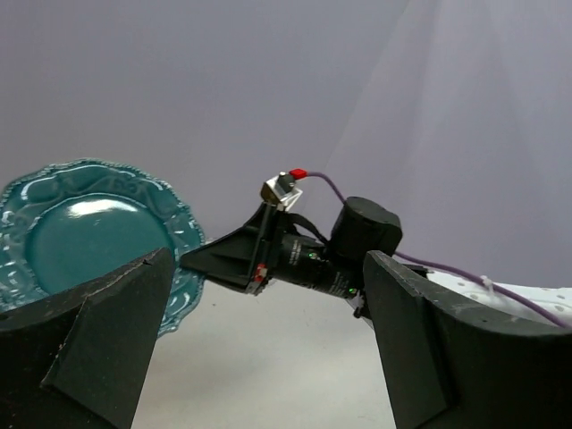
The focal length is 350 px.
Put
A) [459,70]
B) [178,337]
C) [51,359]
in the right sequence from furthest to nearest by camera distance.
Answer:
[459,70], [178,337], [51,359]

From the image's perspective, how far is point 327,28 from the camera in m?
0.820

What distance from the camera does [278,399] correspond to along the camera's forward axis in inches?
25.11

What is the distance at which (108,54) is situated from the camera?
612mm

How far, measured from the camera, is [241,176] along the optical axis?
0.957 metres

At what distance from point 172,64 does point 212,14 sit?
0.122 meters

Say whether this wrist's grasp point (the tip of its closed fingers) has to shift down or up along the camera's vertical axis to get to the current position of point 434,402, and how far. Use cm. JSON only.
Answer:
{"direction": "down", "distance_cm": 2.7}

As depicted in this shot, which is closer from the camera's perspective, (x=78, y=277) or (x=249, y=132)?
(x=78, y=277)

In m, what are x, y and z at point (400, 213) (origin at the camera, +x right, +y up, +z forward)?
(0.321, 0.013, 0.924)

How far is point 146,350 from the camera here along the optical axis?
12.4 cm

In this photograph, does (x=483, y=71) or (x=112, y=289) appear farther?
(x=483, y=71)

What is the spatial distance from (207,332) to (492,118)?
0.756 m

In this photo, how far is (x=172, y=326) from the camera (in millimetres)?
352

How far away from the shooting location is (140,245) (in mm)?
391

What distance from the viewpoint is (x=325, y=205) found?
3.679 feet

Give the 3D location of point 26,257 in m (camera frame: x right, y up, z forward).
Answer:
(-0.228, -0.036, 0.313)

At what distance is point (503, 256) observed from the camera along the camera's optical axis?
0.747m

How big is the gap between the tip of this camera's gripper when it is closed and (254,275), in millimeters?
235

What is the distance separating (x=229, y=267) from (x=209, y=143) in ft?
1.716

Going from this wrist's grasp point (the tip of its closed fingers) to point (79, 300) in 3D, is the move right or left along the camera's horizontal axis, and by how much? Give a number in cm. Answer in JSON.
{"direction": "left", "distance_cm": 4.6}

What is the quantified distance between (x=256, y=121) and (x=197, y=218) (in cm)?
30.8

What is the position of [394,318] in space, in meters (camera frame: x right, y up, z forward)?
(0.036, -0.032, 0.109)

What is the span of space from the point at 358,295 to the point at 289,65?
618 millimetres

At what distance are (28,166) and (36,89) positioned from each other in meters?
0.149

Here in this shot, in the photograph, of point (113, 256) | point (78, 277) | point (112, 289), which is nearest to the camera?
point (112, 289)

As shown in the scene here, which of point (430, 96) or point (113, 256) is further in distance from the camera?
point (430, 96)

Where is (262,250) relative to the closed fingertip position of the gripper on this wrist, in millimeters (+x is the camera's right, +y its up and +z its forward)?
(-13, -19, 240)
